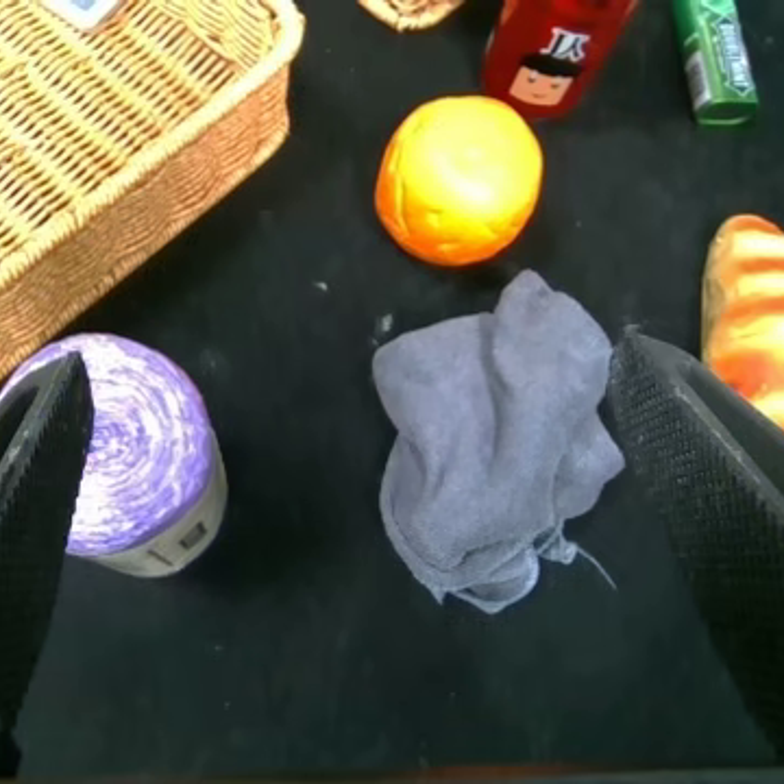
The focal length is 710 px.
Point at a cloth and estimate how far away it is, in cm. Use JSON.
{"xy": [501, 445], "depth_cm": 25.8}
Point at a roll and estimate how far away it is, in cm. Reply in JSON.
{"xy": [129, 445], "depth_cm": 19.2}
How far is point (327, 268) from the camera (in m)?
0.336
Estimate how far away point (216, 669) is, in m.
0.279
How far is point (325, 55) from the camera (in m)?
0.375
